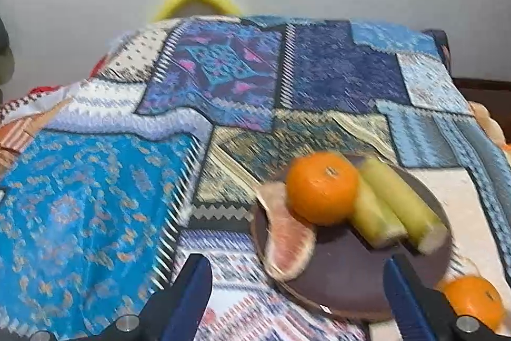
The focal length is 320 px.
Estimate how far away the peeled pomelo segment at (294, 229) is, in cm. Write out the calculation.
Actual size ≈ 3.9 cm
Endpoints: (268, 232), (314, 228)
Size in pixels = √((314 − 268)² + (232 − 228)²) = 46 px
Distance from the camera = focal length × actual size / size in pixels = 320 × 3.9 / 46 = 27.1 cm
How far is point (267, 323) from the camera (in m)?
0.234
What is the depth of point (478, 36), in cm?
153.1
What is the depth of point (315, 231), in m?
0.279
